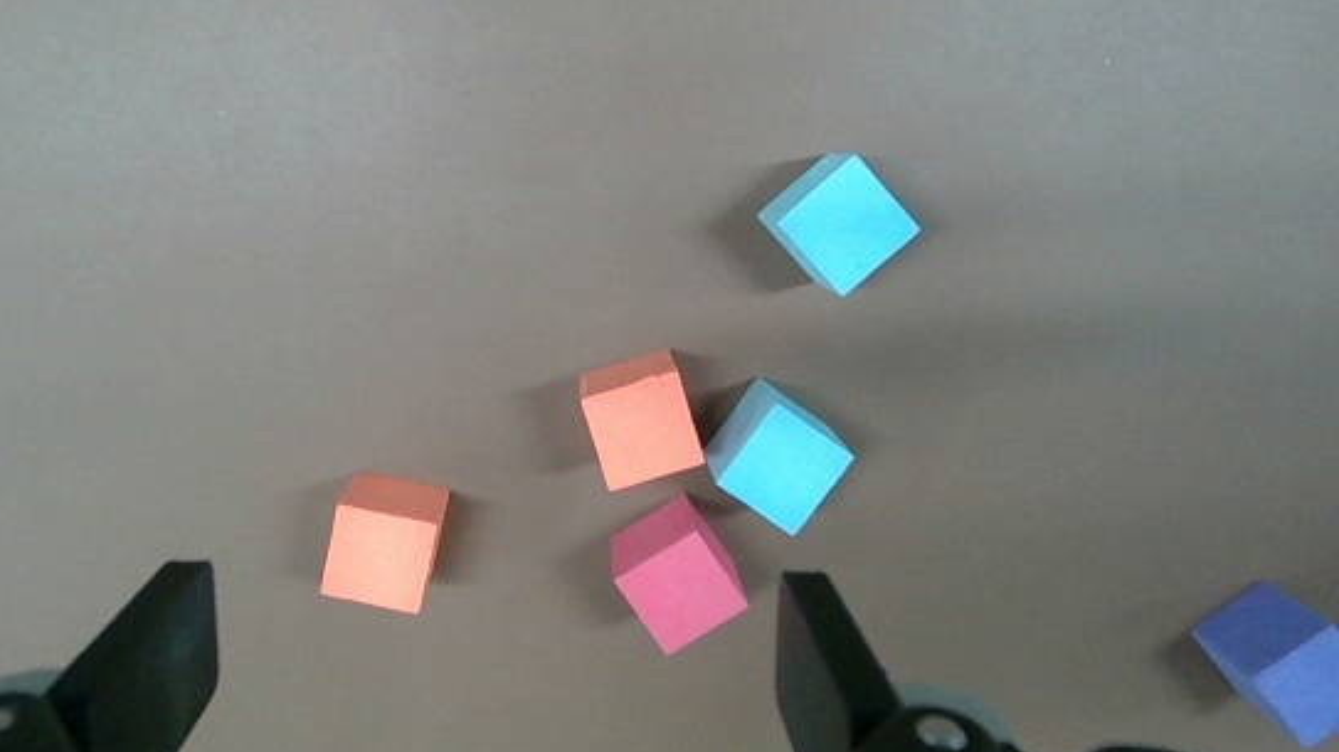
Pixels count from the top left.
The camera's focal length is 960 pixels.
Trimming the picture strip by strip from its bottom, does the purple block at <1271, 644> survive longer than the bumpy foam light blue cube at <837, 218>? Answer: no
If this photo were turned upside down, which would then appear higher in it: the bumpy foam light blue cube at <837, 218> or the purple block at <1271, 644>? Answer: the purple block
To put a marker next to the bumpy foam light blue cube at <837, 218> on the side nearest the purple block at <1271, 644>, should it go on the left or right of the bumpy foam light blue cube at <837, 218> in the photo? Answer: right
